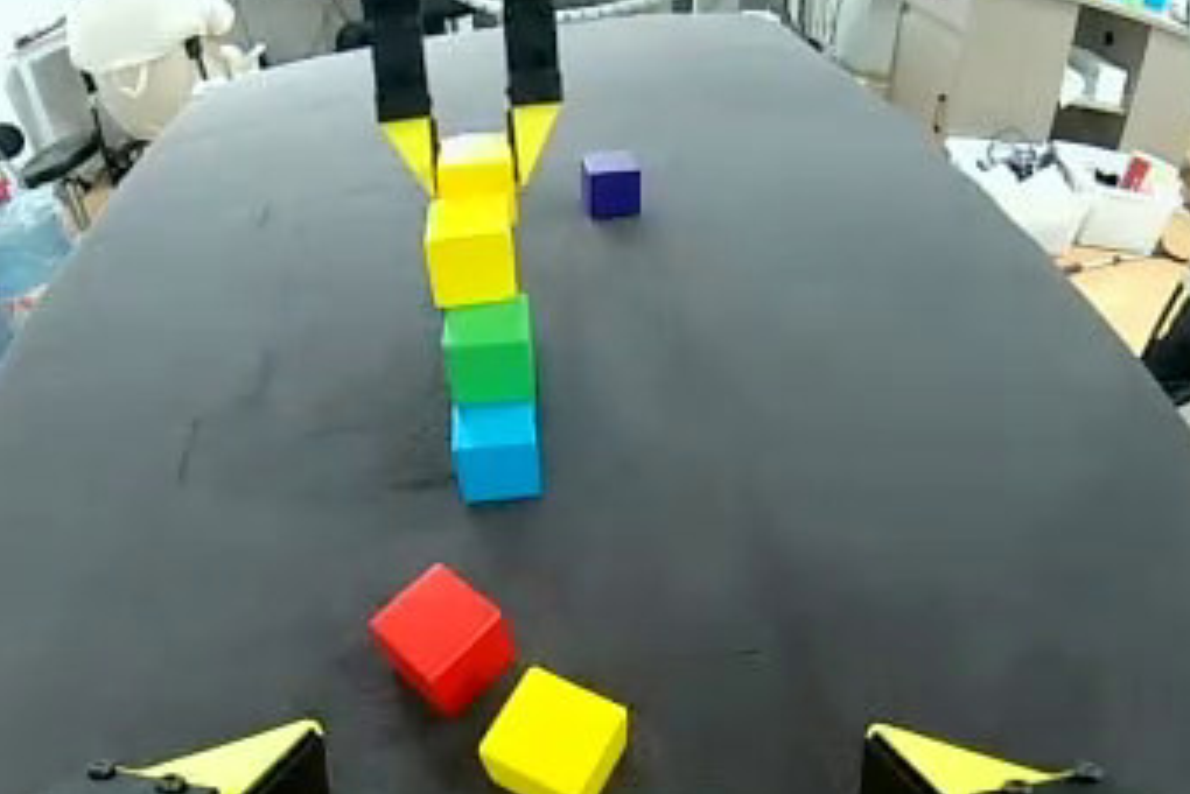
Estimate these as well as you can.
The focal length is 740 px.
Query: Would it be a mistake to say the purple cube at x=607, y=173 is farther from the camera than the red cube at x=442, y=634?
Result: no
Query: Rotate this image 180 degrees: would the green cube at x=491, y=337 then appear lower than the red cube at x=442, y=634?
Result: yes
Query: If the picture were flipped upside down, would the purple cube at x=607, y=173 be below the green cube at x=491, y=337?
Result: yes
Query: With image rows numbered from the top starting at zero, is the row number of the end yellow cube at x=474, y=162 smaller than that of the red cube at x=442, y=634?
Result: yes
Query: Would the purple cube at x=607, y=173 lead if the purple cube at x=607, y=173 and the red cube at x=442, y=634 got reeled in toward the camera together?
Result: no
